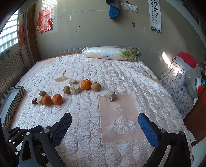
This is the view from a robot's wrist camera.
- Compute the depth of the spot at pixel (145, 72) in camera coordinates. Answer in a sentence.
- In camera coordinates, the spot at pixel (145, 72) has a depth of 12.7 in.
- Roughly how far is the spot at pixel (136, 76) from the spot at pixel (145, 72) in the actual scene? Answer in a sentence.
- The distance of the spot at pixel (136, 76) from the spot at pixel (145, 72) is about 2.9 in.
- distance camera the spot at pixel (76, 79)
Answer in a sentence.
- The scene depth at the spot at pixel (76, 79) is 11.2 in.
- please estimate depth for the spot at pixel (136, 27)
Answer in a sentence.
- The spot at pixel (136, 27) sits 21.9 in from the camera.
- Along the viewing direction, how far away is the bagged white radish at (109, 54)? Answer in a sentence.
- The depth of the bagged white radish at (109, 54) is 15.1 in.
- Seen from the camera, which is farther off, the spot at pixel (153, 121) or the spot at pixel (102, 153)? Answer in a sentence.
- Of the spot at pixel (153, 121) and the spot at pixel (102, 153), the camera is farther from the spot at pixel (153, 121).
